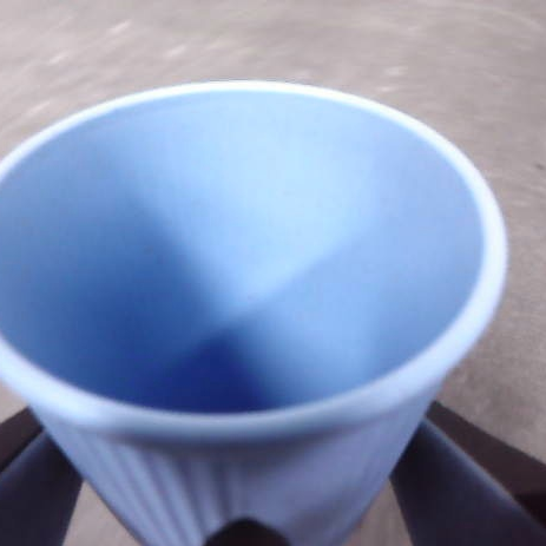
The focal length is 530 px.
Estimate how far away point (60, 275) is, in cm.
9.9
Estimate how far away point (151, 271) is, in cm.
11.9
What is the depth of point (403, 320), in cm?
9.7
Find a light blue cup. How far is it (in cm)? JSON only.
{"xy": [230, 283], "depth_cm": 12.7}
